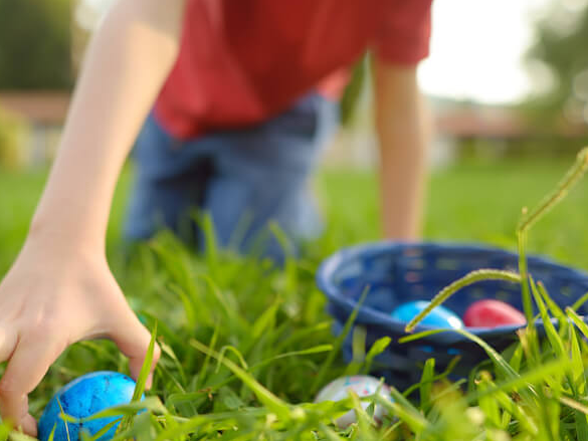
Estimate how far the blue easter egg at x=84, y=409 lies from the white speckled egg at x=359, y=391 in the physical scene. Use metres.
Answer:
Just about 0.146 m.
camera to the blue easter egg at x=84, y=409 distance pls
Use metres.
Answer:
Estimated at 0.367 m.
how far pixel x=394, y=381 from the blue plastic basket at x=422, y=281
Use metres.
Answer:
Approximately 0.187 m.
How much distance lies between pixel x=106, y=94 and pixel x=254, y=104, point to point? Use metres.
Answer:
It comes to 0.420 m.
